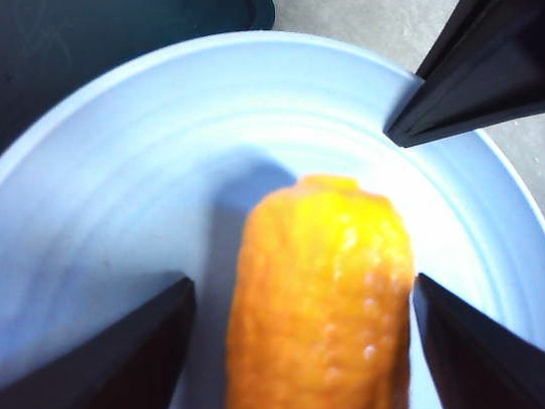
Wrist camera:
[request] If the two vertical halves of the frame changed places, would the part of the flat black tray at (78, 18) be found to the left of the centre line?
[reply] No.
[request] Which side of the light blue plate at (108, 189) would you tap to send it away from the middle of the picture, right or left?
[reply] Right.
